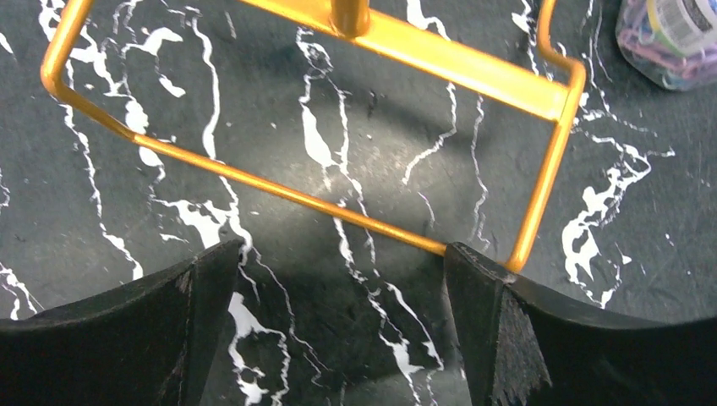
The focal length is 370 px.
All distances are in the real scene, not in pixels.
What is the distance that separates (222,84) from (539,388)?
152 millimetres

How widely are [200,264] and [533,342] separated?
0.094 meters

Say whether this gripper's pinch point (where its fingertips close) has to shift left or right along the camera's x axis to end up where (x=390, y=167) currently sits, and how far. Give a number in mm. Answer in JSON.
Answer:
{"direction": "right", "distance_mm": 21}

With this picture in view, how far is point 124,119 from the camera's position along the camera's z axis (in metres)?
0.151

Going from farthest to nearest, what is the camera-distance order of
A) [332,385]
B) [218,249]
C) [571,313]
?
[332,385] > [218,249] > [571,313]

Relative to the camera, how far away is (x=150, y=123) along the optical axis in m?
0.152

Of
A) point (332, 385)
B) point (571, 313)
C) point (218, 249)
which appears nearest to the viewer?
point (571, 313)

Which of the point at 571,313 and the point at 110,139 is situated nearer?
the point at 571,313

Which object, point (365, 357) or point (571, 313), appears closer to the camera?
point (571, 313)

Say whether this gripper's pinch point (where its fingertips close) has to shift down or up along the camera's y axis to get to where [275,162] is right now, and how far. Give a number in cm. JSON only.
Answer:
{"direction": "up", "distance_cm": 3.6}

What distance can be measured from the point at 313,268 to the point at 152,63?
0.358 ft

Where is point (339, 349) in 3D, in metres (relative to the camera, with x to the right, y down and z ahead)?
(-0.008, 0.061, 0.156)

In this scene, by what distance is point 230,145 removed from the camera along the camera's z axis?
154mm

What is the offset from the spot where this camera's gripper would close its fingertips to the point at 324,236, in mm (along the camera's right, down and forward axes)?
(-7, -5, 6)

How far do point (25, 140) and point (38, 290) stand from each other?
0.062 m

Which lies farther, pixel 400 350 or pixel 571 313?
pixel 400 350

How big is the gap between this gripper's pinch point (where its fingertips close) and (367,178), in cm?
3.3

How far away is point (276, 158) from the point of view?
15.5 centimetres

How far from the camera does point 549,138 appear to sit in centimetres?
16.2

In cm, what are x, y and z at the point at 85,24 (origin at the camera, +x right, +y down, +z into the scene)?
(-11.4, -7.6, 15.1)

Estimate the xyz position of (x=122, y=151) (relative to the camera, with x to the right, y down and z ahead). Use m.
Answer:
(-0.099, -0.023, 0.151)

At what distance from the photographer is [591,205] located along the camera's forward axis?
6.41 inches

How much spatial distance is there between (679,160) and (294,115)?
175 millimetres

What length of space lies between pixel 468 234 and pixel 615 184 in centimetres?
7.2

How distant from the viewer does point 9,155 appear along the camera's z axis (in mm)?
149

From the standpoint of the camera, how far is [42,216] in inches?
5.87

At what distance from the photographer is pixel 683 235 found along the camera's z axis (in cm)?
16.5
